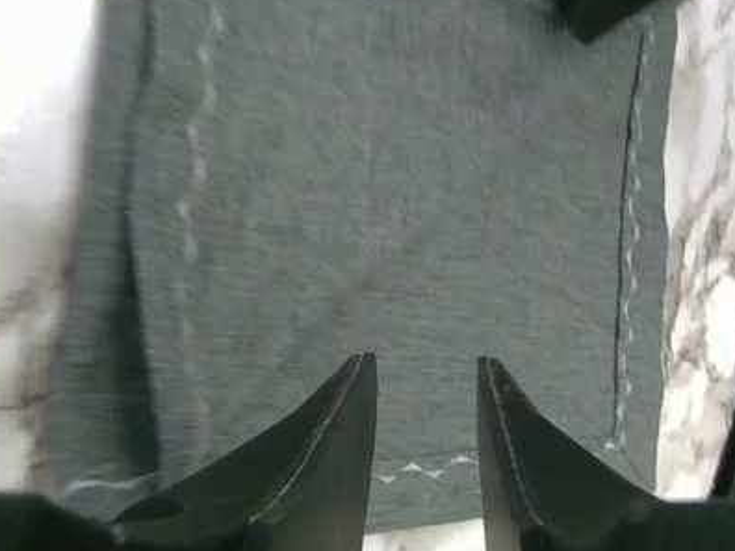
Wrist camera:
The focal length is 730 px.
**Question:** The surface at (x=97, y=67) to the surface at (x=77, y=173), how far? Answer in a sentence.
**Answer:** In the real scene, the surface at (x=97, y=67) and the surface at (x=77, y=173) are separated by 3.1 cm, point to point.

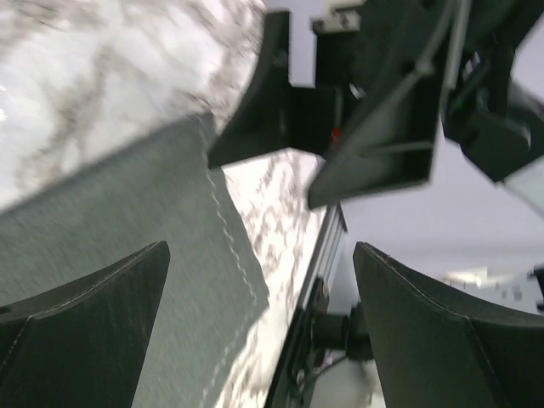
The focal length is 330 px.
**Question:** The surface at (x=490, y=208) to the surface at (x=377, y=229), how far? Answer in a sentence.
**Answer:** In the real scene, the surface at (x=490, y=208) and the surface at (x=377, y=229) are separated by 24.0 cm, point to point.

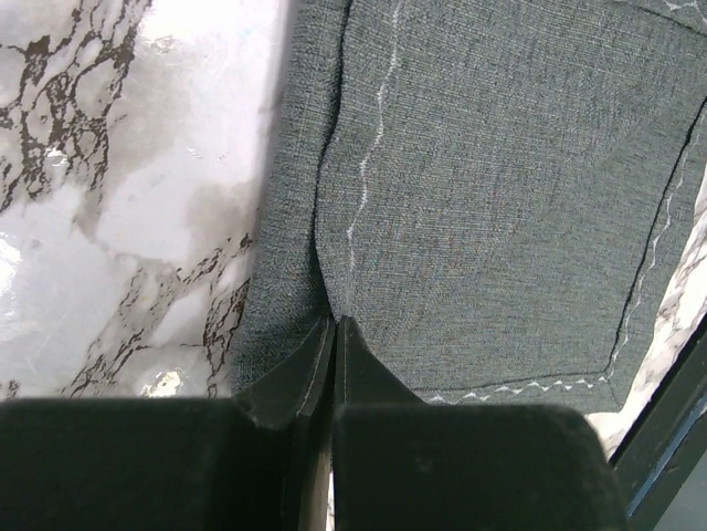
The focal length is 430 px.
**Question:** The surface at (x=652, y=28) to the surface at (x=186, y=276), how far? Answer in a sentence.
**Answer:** In the real scene, the surface at (x=652, y=28) and the surface at (x=186, y=276) are separated by 22.2 cm, point to point.

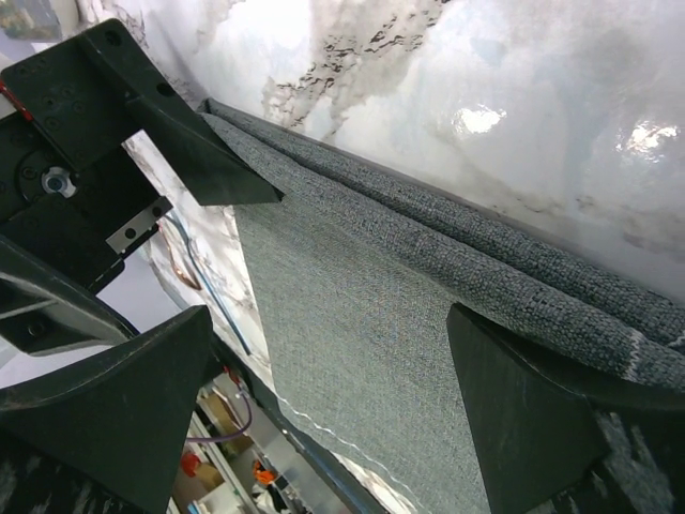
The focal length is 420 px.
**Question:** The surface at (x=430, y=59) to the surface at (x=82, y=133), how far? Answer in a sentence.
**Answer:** In the real scene, the surface at (x=430, y=59) and the surface at (x=82, y=133) are separated by 18.1 cm, point to point.

